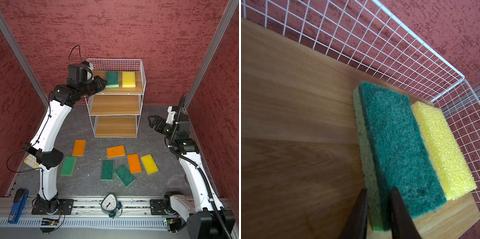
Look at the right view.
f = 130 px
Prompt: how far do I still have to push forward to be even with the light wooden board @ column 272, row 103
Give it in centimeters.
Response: 2.6 cm

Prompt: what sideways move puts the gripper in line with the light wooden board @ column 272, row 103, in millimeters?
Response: left by 73 mm

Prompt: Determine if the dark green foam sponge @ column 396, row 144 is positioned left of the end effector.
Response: nope

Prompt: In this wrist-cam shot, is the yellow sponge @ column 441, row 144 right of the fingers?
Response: yep

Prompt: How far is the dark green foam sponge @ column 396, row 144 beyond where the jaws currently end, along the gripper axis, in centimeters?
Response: 3.6 cm

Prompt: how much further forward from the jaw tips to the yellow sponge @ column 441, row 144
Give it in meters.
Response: 0.076 m

